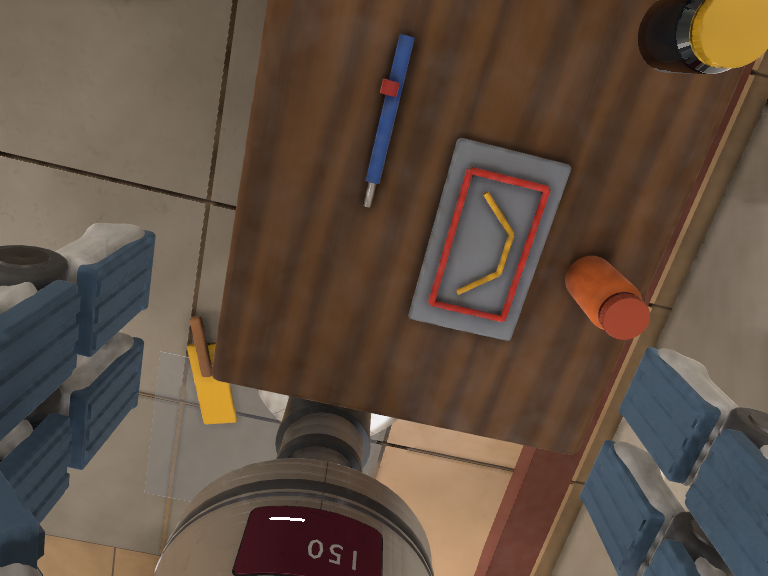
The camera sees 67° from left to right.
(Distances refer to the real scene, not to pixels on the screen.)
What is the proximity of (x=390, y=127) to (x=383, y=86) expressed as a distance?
1.66 inches

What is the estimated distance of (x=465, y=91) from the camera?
617 mm

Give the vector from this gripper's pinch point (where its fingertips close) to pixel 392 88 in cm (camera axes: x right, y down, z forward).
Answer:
(0.8, -22.5, 44.8)

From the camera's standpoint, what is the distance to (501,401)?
0.754 m

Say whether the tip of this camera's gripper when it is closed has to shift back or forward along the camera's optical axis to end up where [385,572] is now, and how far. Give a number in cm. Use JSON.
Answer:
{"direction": "forward", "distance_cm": 45.0}

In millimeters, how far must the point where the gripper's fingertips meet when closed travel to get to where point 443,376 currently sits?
605

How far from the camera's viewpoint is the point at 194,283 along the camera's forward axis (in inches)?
61.02

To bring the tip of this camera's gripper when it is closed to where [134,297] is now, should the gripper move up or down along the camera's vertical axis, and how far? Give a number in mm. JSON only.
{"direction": "up", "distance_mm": 20}

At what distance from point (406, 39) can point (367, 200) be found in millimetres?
169

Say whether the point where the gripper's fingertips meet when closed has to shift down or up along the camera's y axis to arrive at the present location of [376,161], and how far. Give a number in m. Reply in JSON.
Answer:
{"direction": "up", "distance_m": 0.158}

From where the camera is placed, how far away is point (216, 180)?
4.759ft

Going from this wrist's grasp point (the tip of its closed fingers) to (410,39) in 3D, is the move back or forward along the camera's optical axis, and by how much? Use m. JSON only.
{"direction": "forward", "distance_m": 0.439}

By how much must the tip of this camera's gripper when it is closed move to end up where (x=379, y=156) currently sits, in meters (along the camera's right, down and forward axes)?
(-0.005, -0.163, 0.480)

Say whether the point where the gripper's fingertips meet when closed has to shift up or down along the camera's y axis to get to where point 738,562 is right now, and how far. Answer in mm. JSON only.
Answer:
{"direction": "down", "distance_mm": 25}

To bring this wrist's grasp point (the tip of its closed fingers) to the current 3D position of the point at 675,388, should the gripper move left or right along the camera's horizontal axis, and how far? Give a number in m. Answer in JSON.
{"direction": "right", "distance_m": 0.064}

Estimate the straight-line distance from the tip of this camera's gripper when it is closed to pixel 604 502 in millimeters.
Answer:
63

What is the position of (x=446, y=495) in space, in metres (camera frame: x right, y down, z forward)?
(0.192, 0.637, 1.794)

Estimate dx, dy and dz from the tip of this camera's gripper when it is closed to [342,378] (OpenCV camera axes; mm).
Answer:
(-53, 93, 596)

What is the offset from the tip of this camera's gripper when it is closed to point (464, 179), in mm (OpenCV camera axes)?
(87, -140, 487)
